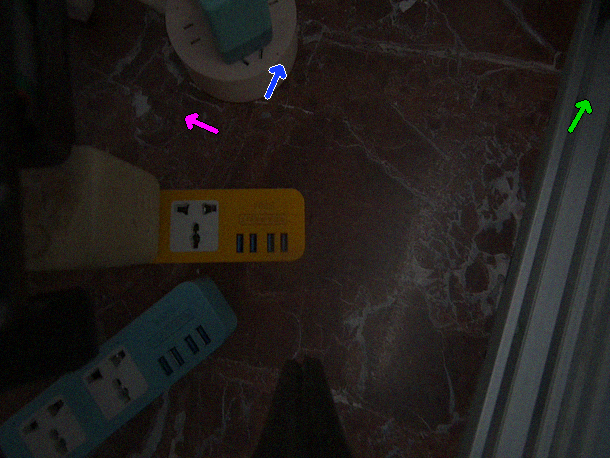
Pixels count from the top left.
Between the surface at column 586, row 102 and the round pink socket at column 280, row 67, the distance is 27cm.
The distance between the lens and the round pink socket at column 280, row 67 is 20cm.
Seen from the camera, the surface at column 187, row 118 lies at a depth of 22cm.
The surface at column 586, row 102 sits 23cm from the camera.
